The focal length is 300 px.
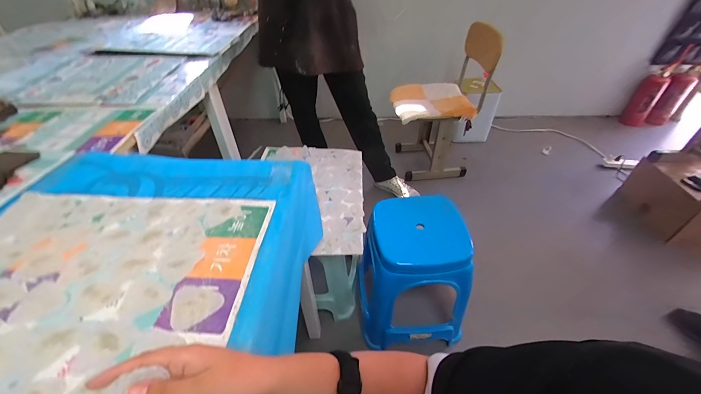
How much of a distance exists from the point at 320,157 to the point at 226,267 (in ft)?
2.556

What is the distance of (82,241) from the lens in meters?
0.461

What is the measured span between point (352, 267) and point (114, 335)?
0.806 metres

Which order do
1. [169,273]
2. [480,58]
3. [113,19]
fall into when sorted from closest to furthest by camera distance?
[169,273] < [480,58] < [113,19]

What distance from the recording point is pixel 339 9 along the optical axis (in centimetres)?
112.5

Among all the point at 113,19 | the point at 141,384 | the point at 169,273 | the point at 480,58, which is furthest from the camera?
the point at 113,19

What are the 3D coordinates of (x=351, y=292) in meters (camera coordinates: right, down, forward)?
(0.005, 0.355, 1.110)

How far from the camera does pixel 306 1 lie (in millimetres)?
1059

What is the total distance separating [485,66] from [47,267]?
158.6cm

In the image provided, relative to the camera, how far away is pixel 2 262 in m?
0.432

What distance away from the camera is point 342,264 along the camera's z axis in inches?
39.73

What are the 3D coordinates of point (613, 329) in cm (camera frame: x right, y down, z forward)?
(113.3, 57.1, 128.4)

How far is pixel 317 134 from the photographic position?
1.573 metres

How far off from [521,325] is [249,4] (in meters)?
2.317

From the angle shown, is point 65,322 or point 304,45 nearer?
point 65,322

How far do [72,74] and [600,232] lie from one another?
202.5 centimetres

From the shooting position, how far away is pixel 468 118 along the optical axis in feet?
4.762

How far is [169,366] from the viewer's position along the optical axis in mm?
261

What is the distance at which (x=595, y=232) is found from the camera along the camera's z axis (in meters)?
1.203

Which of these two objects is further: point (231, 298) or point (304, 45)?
point (304, 45)

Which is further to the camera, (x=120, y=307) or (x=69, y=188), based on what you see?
(x=69, y=188)

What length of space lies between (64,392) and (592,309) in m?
1.720

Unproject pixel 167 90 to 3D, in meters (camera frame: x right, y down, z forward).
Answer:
(-0.560, -0.326, 0.911)
